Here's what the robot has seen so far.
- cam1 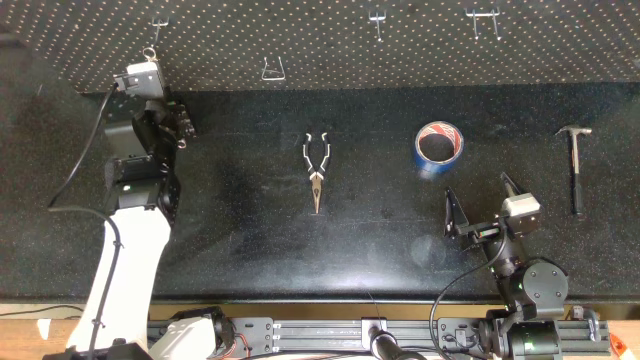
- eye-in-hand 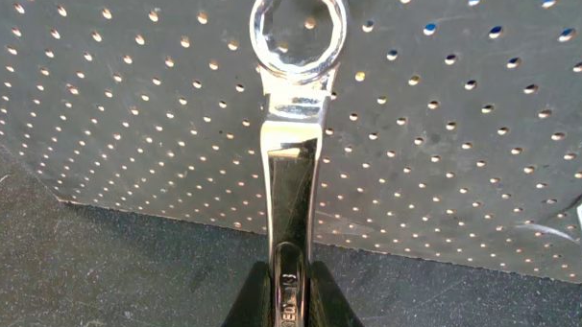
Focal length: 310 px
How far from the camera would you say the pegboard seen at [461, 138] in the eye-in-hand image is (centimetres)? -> 17.6 centimeters
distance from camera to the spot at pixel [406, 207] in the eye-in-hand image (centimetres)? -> 23.2 centimeters
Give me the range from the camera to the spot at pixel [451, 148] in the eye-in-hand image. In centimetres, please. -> 18.2 centimeters
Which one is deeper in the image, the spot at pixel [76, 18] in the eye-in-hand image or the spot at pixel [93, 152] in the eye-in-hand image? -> the spot at pixel [93, 152] in the eye-in-hand image
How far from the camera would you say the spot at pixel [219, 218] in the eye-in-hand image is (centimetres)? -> 29.9 centimeters
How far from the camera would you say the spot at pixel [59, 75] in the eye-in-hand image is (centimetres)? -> 19.6 centimeters
